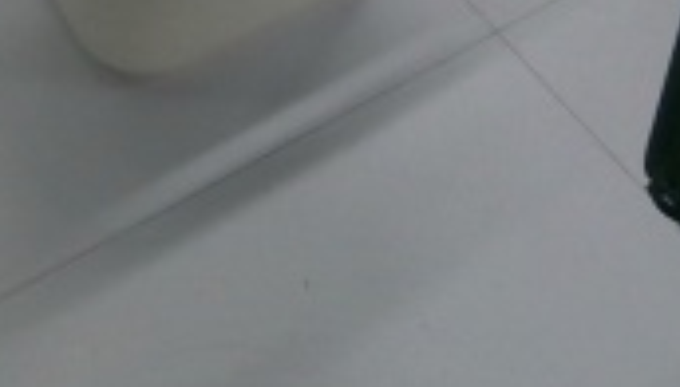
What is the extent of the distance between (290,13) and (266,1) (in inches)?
0.88

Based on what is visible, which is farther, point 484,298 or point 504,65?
point 504,65

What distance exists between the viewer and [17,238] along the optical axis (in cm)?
18.8

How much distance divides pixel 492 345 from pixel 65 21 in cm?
12.9

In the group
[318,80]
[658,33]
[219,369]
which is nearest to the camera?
[219,369]

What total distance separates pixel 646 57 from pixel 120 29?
138 mm

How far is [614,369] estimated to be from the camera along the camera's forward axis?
20.2 cm

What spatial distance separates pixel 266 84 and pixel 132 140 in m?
0.04

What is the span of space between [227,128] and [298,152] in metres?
0.02

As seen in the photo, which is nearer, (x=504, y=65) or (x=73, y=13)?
(x=73, y=13)

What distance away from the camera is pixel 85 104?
205mm

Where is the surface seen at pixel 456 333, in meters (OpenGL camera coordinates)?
(0.024, -0.030, -0.198)

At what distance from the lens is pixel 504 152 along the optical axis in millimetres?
220

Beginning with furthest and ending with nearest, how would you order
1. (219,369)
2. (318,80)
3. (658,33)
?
1. (658,33)
2. (318,80)
3. (219,369)

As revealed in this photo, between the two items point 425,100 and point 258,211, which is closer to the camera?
point 258,211

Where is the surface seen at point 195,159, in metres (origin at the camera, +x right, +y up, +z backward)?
(-0.035, 0.008, -0.204)

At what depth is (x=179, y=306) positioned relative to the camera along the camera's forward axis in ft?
0.62

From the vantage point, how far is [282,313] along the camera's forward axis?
193mm

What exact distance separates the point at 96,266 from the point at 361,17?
0.315 ft

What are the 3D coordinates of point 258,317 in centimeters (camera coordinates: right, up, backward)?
(-1.8, -2.7, -19.1)

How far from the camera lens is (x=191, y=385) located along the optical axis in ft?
0.60

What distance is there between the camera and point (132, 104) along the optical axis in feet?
0.68

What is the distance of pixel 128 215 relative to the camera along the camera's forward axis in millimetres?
195
